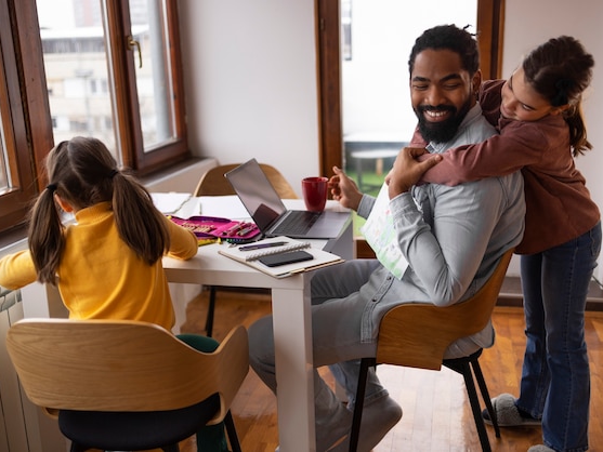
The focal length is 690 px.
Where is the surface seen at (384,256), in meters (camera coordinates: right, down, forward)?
(0.23, 0.08, 1.89)

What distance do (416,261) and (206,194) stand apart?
1.36 m

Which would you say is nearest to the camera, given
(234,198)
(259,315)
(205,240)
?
(205,240)

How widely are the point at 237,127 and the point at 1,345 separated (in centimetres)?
195

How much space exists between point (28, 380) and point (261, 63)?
7.78 ft

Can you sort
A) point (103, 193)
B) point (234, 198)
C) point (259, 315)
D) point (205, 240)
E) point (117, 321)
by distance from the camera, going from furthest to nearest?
point (259, 315) → point (234, 198) → point (205, 240) → point (103, 193) → point (117, 321)

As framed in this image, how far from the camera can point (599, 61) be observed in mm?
3142

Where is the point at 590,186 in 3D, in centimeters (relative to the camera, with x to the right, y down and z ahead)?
(139, -19, 331)

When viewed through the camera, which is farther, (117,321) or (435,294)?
(435,294)

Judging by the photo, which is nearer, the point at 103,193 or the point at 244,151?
the point at 103,193

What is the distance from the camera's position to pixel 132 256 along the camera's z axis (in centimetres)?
161

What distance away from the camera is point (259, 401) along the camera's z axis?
2549mm

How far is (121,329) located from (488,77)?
245 cm

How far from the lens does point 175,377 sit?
1.46 meters

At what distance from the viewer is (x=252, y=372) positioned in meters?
2.80

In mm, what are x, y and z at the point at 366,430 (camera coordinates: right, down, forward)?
(194, 614, 2062)

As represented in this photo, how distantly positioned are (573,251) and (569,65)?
0.56 metres

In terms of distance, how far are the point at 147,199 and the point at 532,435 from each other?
1503 mm

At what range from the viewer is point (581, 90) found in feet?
5.36

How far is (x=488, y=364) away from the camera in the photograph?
276 centimetres

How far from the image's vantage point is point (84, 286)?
5.33 ft

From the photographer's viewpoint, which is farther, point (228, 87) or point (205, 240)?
point (228, 87)

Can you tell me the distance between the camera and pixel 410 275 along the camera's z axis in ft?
6.14
